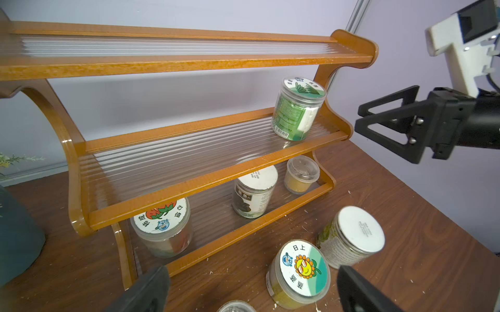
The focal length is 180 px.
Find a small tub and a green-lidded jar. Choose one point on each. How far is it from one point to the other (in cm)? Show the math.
Small tub: pixel (162, 226), depth ≈ 25.6 cm
Green-lidded jar: pixel (302, 94), depth ≈ 30.0 cm
Offset in the image plane ≈ 29.5 cm
Depth offset = 30.0 − 25.6 = 4.4 cm
Straight-line distance = √(offset in the image plane² + depth offset²) = √(29.5² + 4.4²) = 29.8 cm
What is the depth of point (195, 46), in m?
0.220
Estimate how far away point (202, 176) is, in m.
0.255
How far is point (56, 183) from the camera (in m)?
0.382
